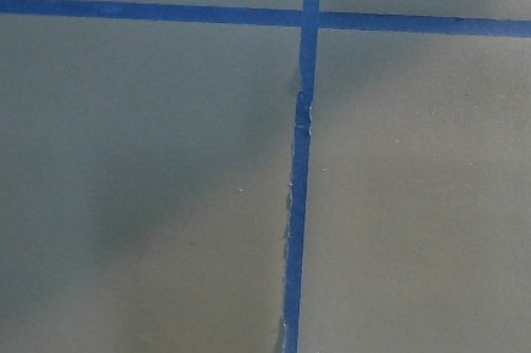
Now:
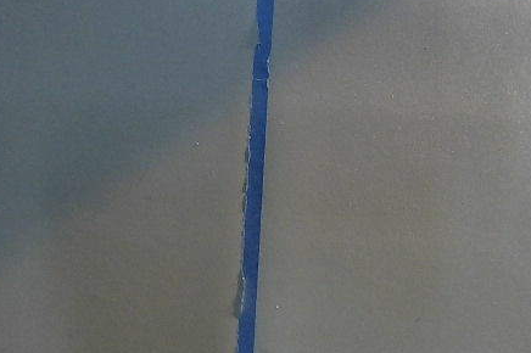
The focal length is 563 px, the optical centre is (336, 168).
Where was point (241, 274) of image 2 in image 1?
[282, 320]
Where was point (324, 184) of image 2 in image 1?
[365, 231]
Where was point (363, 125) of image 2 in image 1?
[405, 172]
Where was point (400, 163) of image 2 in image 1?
[441, 210]
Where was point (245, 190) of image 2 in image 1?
[287, 236]
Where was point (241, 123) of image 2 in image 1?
[283, 170]
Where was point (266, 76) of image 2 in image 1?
[308, 123]
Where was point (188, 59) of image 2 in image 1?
[231, 106]
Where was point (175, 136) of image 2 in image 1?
[219, 183]
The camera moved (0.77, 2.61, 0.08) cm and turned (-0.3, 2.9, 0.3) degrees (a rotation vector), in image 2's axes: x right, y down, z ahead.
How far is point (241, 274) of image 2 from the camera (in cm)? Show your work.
Match in image 1: (282, 320)
Lens distortion: small
With the camera's turn undone = (282, 320) rotated by (0.3, -2.9, -0.3) degrees = (254, 318)
Shift in y = 318 - 274 = 44 px
Pixels from centre = 318 - 168 = 150 px
Depth = (focal length · move down - pixels from centre · move ahead) / shift = (563 · 2.61 - 150 · 0.08) / 44 = (1469.43 - 12) / 44 = 1457.43 / 44 = 33.1 cm
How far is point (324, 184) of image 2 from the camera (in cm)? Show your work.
Match in image 1: (365, 231)
Lens distortion: small
With the camera's turn undone = (365, 231) rotated by (0.3, -2.9, -0.3) degrees = (337, 228)
Shift in y = 228 - 184 = 44 px
Pixels from centre = 228 - 168 = 60 px
Depth = (focal length · move down - pixels from centre · move ahead) / shift = (563 · 2.61 - 60 · 0.08) / 44 = (1469.43 - 4.8) / 44 = 1464.63 / 44 = 33.3 cm
